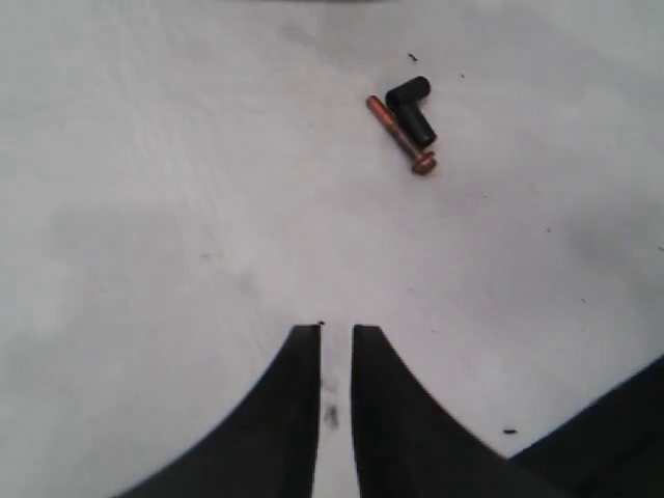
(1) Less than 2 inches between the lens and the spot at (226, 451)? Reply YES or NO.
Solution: NO.
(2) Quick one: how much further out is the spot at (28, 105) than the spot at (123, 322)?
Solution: 2 inches.
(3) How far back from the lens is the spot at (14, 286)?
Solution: 11 inches.
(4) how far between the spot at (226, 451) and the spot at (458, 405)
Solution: 11 inches.
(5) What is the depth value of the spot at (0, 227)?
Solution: 11 inches.
